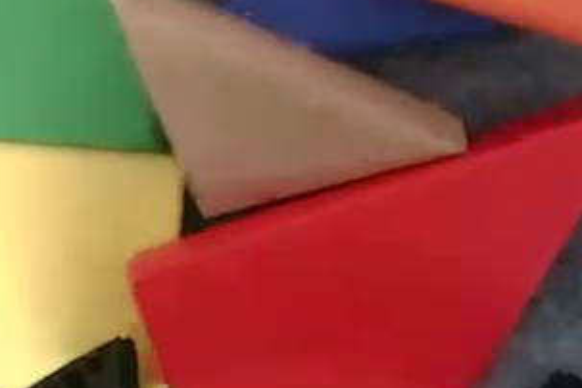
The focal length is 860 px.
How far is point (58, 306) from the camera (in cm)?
12.1
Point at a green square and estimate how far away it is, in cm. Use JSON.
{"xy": [16, 56], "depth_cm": 11.4}
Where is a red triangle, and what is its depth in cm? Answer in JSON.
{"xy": [327, 327], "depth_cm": 10.9}
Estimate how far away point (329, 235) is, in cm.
10.5
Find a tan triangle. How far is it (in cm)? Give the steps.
Location: (267, 120)
Endpoints: (216, 214), (293, 44)
Span in pixels = √((293 - 216)² + (214 - 44)²) = 187 px
True span ≈ 2.5 cm
Depth = focal length × true span / span in pixels = 860 × 2.5 / 187 = 11.5 cm
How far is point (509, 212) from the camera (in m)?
0.103
